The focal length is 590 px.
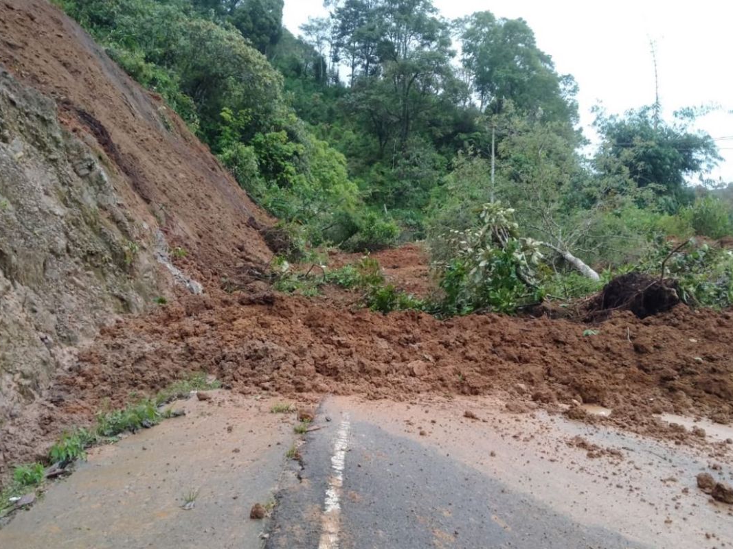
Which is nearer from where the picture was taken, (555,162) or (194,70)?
(555,162)

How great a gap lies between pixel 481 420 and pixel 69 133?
17.1 feet

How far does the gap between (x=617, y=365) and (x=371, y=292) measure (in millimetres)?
3383

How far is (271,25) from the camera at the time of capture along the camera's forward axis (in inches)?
1415

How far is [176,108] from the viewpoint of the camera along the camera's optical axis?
625 inches

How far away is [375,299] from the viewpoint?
7898 mm

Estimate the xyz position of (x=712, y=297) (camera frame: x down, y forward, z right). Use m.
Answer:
(0.29, 7.57, 4.42)

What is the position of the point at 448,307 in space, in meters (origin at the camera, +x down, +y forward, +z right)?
(0.43, 7.86, 1.09)

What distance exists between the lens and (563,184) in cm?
1244

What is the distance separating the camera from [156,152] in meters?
10.7

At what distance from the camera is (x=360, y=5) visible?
42444 mm

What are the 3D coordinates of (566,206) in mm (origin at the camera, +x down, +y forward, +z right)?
(-1556, 13513, 4555)

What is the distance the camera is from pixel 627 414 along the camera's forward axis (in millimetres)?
4707

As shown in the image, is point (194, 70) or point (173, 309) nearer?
point (173, 309)

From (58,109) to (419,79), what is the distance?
27.8 metres

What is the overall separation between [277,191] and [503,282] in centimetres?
1055

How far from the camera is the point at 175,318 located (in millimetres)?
6007

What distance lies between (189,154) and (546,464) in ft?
35.6

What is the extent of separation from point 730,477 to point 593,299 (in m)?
4.10

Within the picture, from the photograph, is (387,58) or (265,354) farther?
(387,58)

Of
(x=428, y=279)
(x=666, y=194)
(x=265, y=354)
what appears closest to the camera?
(x=265, y=354)

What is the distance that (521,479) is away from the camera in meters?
3.56

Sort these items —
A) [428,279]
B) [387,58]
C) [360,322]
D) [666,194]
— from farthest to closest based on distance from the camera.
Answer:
[387,58] → [666,194] → [428,279] → [360,322]
